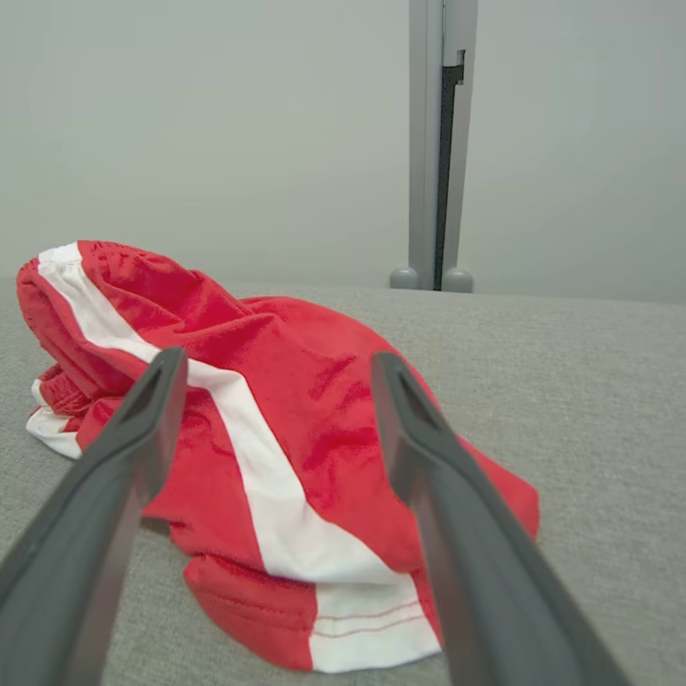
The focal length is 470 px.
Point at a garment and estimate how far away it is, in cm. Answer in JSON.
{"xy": [292, 527], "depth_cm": 16.7}
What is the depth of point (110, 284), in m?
0.227
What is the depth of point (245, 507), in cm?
17.6
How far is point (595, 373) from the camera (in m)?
0.250
